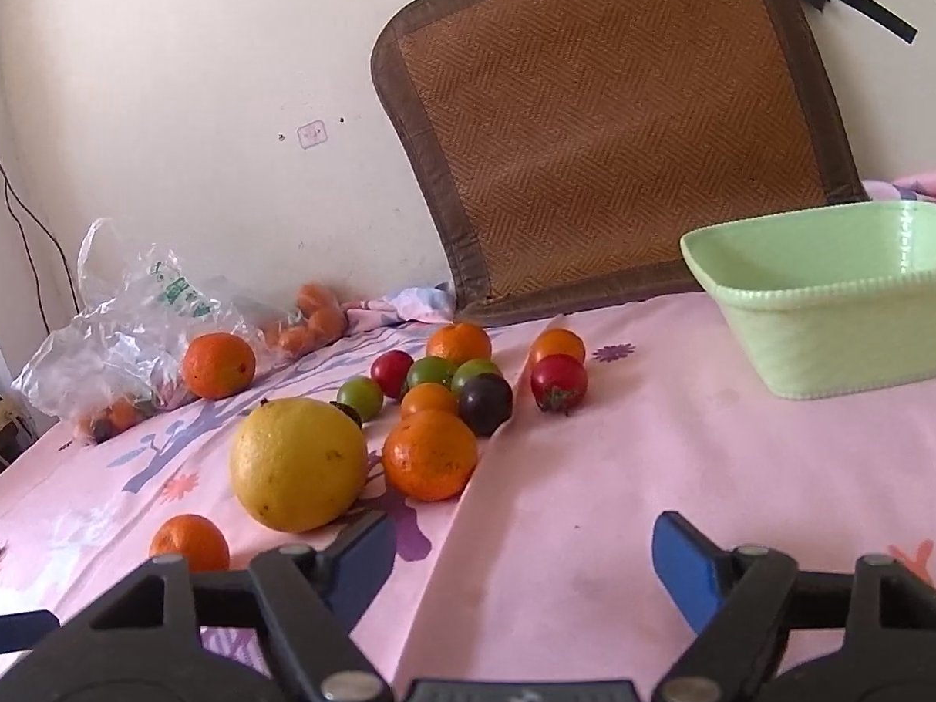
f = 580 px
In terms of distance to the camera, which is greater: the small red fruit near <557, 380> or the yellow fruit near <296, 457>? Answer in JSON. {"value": "small red fruit"}
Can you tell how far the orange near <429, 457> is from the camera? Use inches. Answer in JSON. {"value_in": 9.0}
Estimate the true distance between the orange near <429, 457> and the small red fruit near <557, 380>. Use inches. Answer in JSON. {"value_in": 3.1}
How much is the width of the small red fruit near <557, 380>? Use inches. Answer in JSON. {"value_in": 1.1}
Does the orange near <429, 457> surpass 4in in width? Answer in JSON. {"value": false}
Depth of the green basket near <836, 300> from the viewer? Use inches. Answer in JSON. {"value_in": 7.5}
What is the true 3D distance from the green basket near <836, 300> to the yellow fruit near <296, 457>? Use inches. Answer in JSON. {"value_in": 8.7}
